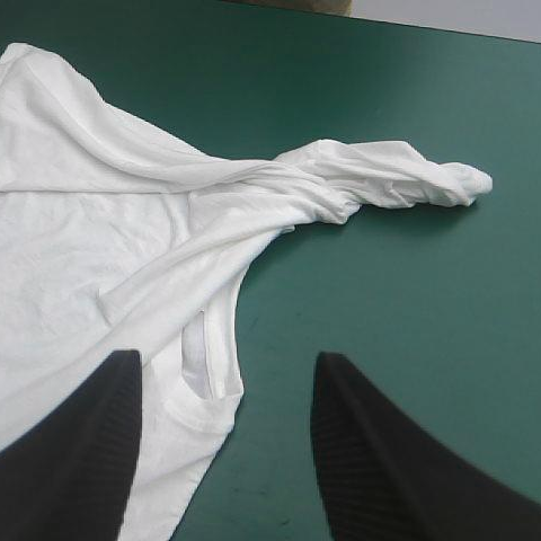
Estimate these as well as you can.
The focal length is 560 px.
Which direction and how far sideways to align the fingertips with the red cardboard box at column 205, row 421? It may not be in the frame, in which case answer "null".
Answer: null
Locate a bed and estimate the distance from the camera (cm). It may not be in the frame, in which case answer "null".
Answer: null
